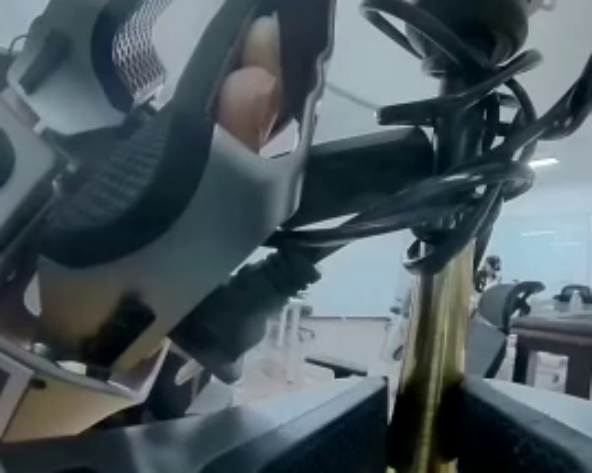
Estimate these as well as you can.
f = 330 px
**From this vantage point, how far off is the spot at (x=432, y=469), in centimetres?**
9.3 centimetres.

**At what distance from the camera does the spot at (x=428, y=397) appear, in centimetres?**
9.5 centimetres.

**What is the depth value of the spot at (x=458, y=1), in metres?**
0.097 metres.

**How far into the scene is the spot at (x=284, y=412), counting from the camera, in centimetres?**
8.8 centimetres.

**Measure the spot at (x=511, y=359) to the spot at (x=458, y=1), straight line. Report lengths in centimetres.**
85.3 centimetres.

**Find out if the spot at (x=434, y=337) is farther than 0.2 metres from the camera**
No.

